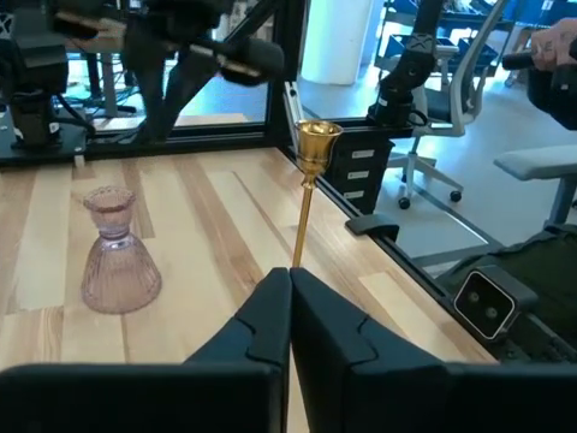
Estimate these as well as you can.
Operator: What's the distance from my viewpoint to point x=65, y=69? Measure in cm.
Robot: 48.8 cm
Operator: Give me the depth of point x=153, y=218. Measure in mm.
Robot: 446 mm
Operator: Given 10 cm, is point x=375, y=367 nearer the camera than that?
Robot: yes
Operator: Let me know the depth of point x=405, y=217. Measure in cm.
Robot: 228.2 cm
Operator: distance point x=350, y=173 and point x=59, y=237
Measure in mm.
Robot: 523 mm
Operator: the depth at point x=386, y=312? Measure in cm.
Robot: 35.8 cm
